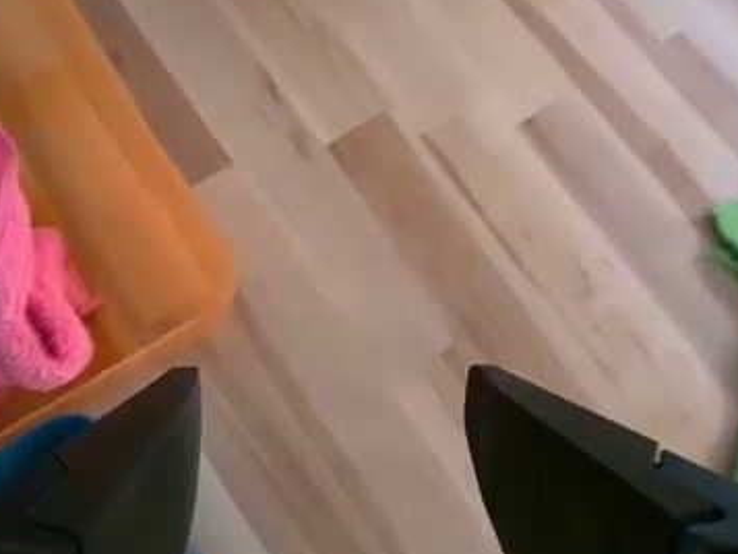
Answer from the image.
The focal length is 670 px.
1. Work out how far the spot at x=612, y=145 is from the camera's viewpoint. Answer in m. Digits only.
0.370
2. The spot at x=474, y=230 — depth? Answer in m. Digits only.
0.346
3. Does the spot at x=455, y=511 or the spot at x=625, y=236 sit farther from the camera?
spot at x=625, y=236
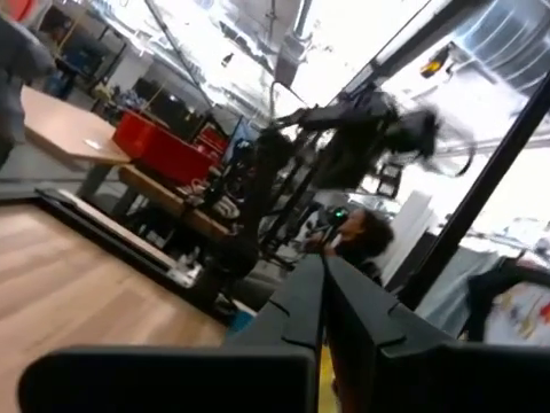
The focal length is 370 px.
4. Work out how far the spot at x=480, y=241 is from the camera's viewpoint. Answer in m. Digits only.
4.048
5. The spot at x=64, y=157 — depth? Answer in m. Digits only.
1.319
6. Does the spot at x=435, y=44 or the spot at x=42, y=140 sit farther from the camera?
spot at x=435, y=44
